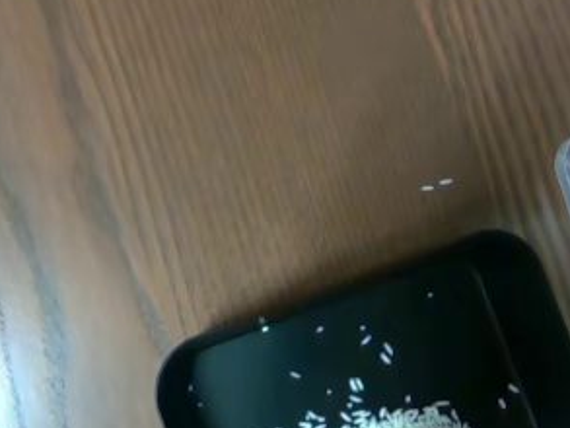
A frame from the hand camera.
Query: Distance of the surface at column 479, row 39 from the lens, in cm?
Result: 36.7cm
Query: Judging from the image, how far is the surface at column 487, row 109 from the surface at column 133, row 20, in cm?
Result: 19.4cm
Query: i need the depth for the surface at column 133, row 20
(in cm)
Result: 32.7cm
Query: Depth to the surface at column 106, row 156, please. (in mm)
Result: 313mm
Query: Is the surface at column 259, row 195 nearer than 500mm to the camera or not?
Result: yes
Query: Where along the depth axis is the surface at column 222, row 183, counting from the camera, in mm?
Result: 323mm
